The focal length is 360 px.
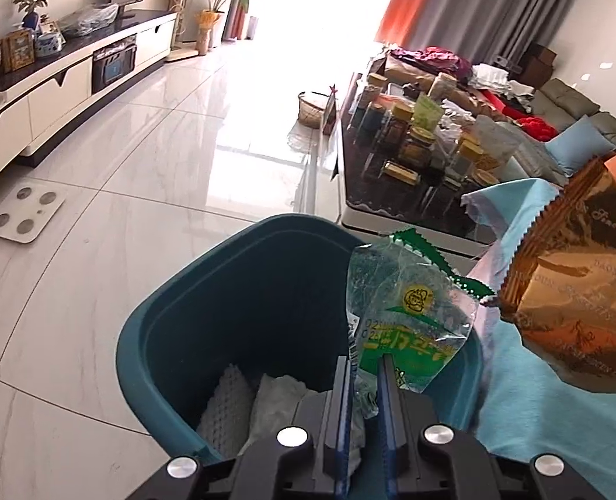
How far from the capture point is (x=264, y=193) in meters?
1.442

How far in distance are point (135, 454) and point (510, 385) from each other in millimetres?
782

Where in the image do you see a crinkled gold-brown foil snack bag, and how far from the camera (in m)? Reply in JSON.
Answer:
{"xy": [592, 289], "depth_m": 0.110}

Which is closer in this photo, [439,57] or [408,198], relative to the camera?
[408,198]

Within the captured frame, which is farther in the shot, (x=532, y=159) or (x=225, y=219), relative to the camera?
(x=532, y=159)

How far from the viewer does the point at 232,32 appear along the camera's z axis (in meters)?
2.939

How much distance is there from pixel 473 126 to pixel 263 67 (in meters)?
2.131

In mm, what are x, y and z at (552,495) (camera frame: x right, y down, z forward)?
(45, 47, 44)

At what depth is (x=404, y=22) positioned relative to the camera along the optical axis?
2.841m

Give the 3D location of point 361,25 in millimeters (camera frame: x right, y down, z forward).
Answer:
(472, -2439, 3314)

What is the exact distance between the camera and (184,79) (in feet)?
6.954

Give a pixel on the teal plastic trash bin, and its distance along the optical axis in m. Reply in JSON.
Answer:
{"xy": [219, 307], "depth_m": 0.247}

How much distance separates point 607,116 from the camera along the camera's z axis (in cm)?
170.7

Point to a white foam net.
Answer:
(230, 406)

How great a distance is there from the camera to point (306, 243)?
0.917 feet

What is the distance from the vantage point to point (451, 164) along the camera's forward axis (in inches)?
37.92

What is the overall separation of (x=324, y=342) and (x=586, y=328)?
0.237m

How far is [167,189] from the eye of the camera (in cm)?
130.0

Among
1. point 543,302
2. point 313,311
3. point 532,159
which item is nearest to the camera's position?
point 543,302

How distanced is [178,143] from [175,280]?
1.525 m
